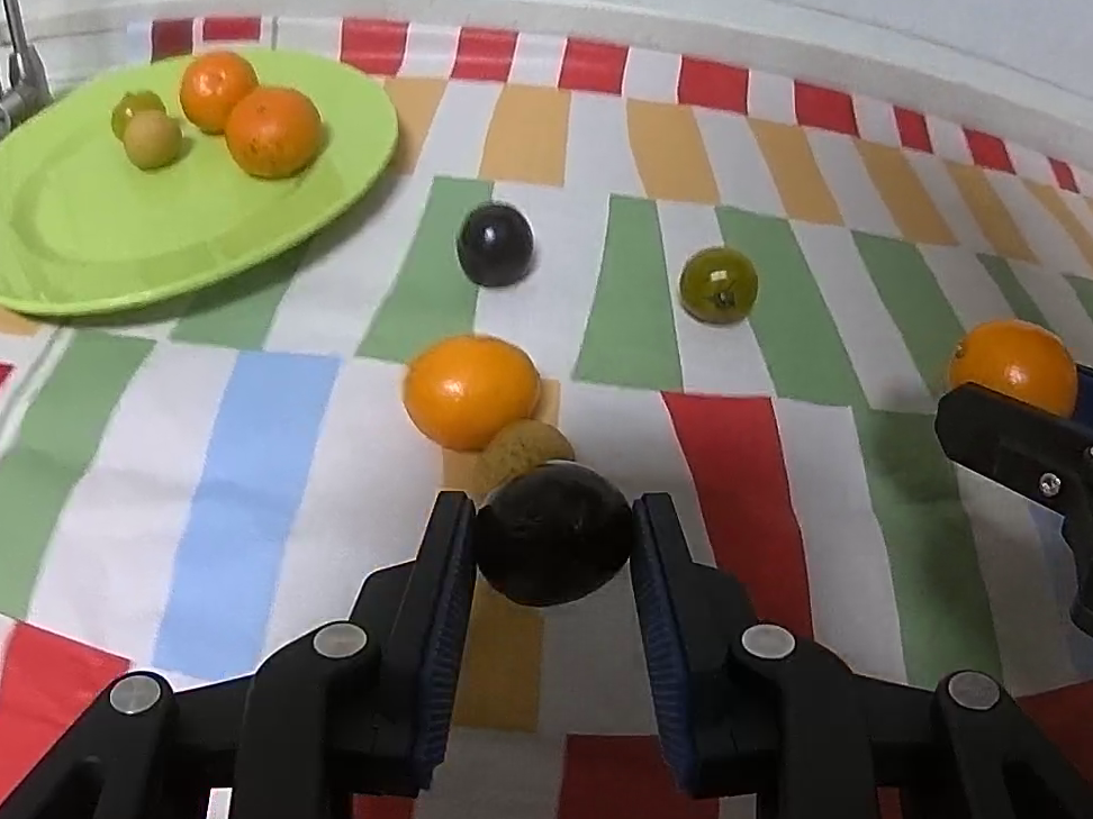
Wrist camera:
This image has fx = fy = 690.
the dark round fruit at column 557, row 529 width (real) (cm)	3
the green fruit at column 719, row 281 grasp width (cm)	3
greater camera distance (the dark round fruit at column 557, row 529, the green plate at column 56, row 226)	green plate
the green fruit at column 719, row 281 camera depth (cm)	23
